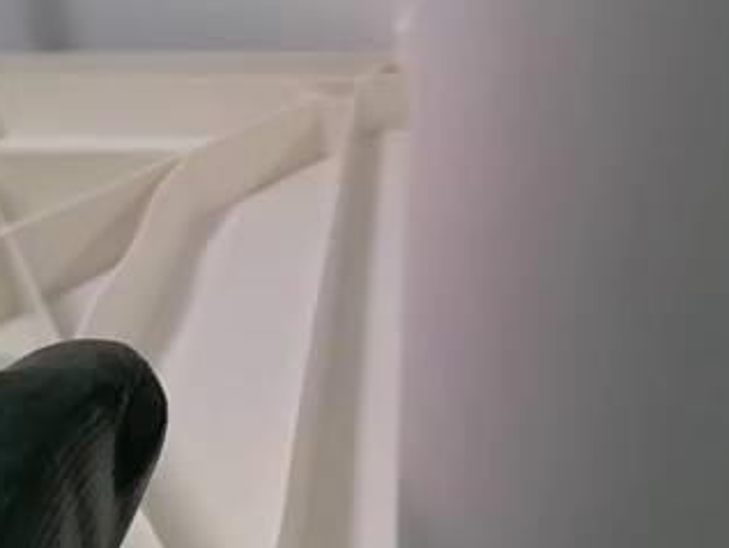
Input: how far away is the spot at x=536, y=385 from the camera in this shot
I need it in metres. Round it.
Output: Approximately 0.06 m
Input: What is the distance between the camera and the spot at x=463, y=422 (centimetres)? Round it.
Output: Approximately 7 cm
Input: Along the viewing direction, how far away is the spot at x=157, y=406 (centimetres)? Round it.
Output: Approximately 9 cm
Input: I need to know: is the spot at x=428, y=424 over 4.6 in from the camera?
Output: No
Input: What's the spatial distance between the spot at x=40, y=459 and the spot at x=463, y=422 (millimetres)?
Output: Approximately 32 mm
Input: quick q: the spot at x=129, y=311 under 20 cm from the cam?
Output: No
